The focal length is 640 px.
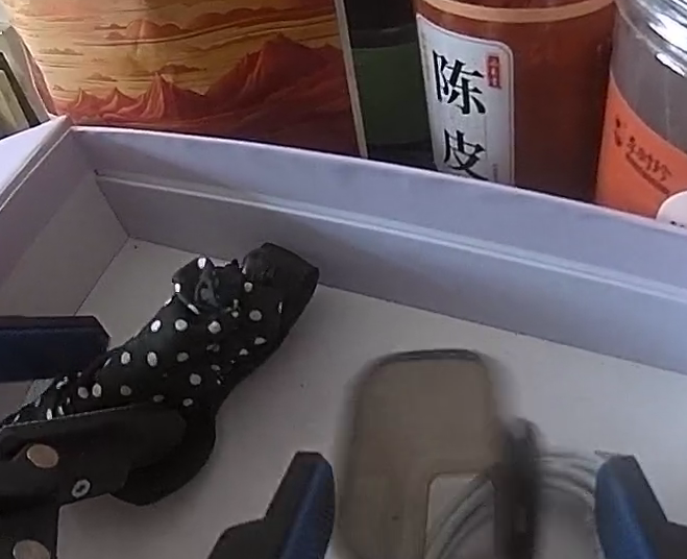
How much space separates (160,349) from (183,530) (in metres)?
0.05

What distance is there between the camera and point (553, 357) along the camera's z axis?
177 millimetres

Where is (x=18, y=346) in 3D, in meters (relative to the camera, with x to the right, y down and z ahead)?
(-0.087, 0.017, 0.155)

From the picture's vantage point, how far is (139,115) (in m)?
0.20

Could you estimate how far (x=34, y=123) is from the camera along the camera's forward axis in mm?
822

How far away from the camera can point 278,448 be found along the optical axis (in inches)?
7.05

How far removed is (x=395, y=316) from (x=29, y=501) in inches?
4.79

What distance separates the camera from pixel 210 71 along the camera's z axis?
0.590 feet

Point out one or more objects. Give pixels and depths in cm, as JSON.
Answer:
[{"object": "jars", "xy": [510, 16], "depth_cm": 14.3}, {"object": "blurred grey case", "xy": [426, 454], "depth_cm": 11.9}]

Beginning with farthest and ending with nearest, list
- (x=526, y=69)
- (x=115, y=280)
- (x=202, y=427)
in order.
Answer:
(x=115, y=280), (x=202, y=427), (x=526, y=69)

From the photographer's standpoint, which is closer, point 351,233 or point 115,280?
point 351,233

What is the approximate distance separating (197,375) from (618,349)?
0.395 ft

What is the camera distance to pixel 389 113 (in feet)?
0.66

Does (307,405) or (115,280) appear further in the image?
(115,280)

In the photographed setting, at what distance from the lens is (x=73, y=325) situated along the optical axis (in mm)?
168

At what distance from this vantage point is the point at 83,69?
0.20 m

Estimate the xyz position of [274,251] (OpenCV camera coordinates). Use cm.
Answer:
(-2.1, -0.8, 19.1)

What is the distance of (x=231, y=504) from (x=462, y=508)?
82mm
